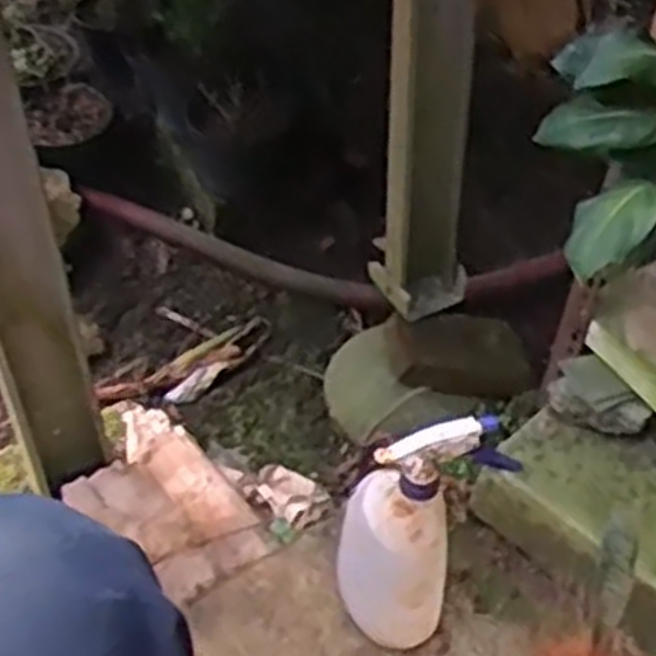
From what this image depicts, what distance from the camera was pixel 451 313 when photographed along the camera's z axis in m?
1.156

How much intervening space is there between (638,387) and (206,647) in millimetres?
460

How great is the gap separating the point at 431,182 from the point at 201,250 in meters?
0.390

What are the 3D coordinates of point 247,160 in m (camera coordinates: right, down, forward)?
(-0.102, -0.211, 1.327)

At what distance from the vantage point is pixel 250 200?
1.347 meters

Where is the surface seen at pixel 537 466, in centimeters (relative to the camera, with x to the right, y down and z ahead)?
(19.8, 13.0, 98.7)

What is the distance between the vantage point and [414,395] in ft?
3.710

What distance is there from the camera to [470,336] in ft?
3.784

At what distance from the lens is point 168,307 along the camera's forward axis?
128.7 cm

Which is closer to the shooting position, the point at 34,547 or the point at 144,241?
the point at 34,547

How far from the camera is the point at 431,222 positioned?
3.539 feet

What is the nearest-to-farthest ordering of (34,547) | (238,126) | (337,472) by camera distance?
(34,547) < (337,472) < (238,126)

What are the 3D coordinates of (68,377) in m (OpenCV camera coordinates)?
(-0.234, 0.044, 0.968)

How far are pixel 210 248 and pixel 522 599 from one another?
24.48 inches

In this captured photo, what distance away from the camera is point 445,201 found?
3.536 feet

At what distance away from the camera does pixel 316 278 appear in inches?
53.45

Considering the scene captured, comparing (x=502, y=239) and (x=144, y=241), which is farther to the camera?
(x=502, y=239)

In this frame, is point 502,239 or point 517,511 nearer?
point 517,511

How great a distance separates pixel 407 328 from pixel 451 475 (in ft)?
0.600

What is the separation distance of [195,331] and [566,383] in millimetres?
470

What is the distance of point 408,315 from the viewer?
3.722 feet

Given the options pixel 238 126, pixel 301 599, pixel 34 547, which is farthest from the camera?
pixel 238 126

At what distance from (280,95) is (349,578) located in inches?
26.35
